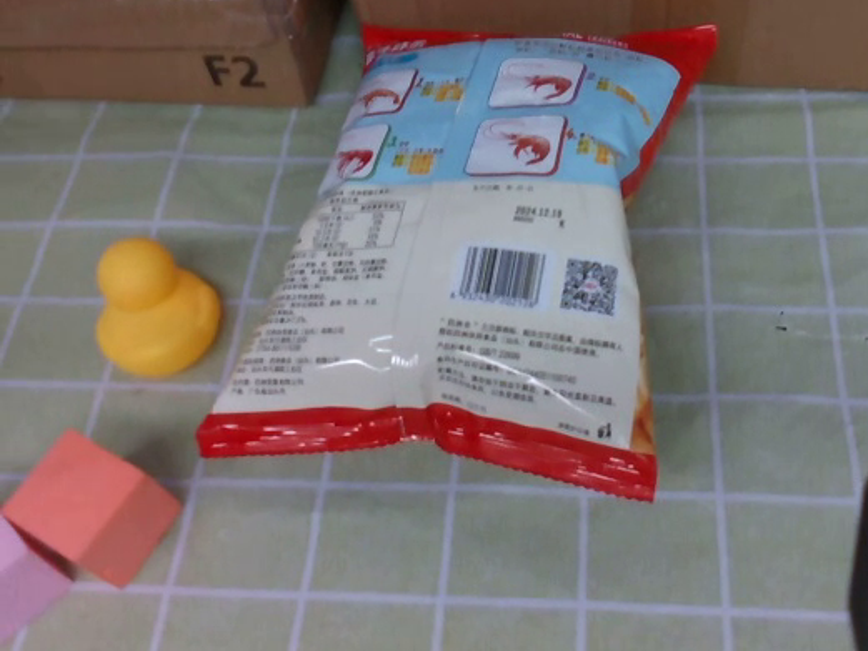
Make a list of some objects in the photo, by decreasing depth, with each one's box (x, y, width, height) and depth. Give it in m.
1. yellow rubber duck: [97, 238, 125, 140], 0.391 m
2. snack bag: [198, 27, 518, 472], 0.346 m
3. pink block: [2, 430, 178, 158], 0.332 m

